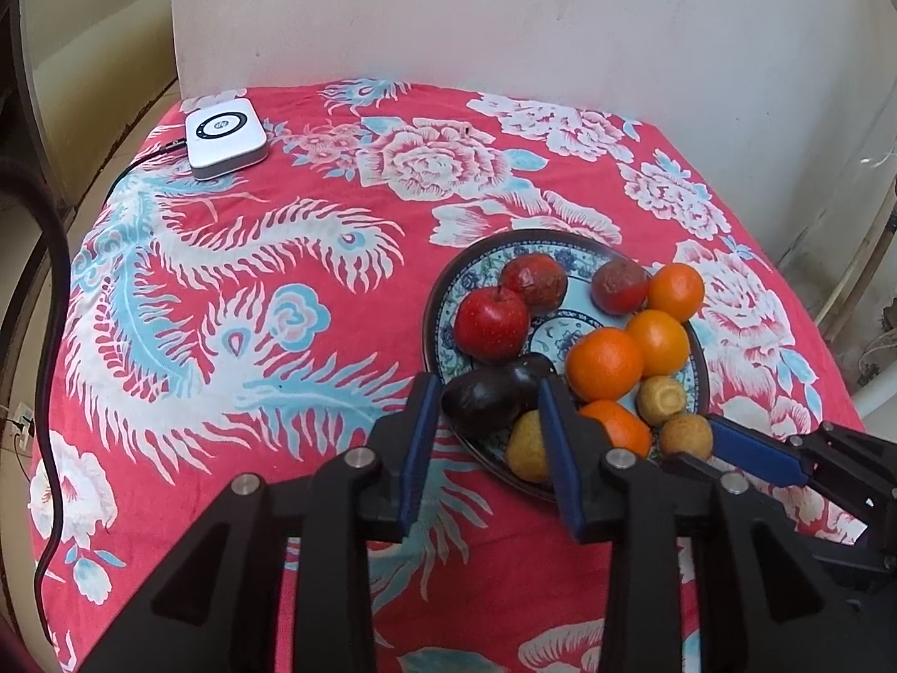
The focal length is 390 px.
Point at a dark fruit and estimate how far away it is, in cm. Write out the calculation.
Position in the image: (535, 277)
Edges: (513, 259), (560, 304)
Apparent span = sqrt((560 - 513)^2 + (304 - 259)^2) = 65 px
Real span ≈ 2.9 cm
Distance = focal length * real span / apparent span = 390 * 2.9 / 65 = 17.4 cm
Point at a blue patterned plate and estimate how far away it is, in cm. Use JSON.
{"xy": [476, 266], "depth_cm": 19.2}
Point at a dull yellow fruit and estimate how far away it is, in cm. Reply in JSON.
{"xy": [685, 433], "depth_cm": 12.9}
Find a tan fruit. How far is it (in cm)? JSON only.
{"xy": [525, 450], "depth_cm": 12.0}
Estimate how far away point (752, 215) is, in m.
0.667
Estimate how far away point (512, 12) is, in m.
0.298
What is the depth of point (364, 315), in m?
0.172
